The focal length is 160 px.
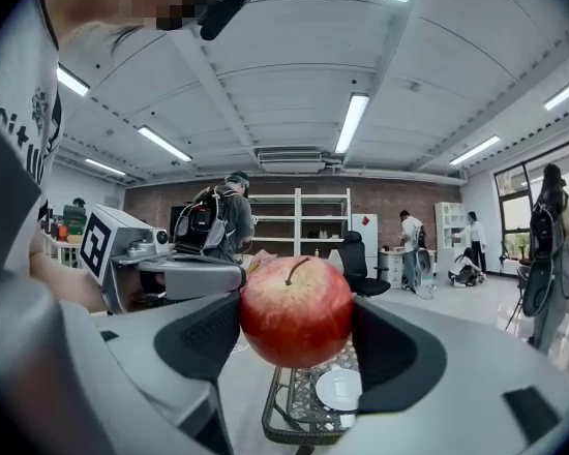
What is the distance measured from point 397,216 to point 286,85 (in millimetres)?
3263

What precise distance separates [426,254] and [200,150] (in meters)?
4.64

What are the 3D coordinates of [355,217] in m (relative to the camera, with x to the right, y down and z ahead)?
(1.246, -0.164, 2.561)

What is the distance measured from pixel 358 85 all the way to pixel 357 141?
1050mm

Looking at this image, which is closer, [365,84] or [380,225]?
[365,84]

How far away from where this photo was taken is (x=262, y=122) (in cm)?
201.8

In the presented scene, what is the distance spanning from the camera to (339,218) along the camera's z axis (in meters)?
2.59

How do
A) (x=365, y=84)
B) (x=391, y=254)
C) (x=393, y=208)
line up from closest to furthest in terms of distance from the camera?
(x=365, y=84) < (x=391, y=254) < (x=393, y=208)

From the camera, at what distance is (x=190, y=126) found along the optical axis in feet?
6.46

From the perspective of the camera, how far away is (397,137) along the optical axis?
6.633 feet

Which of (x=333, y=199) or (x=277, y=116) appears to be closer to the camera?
(x=277, y=116)

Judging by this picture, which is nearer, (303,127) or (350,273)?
(350,273)

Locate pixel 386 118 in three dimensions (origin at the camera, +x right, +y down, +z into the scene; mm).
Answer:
(1464, -1585, 1668)

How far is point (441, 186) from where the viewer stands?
2744 mm

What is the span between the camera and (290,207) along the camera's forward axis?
10.495 ft

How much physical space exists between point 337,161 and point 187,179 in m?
3.56

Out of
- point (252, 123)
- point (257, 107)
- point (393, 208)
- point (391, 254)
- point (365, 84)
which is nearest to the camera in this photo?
point (365, 84)

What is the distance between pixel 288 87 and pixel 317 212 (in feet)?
7.54

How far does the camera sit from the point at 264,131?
88.03 inches

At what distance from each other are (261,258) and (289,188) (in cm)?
182.0

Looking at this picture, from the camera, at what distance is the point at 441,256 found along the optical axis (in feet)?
8.13

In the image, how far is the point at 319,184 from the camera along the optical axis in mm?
3194

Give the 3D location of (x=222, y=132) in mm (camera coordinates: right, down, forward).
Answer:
(-1027, -1513, 2199)
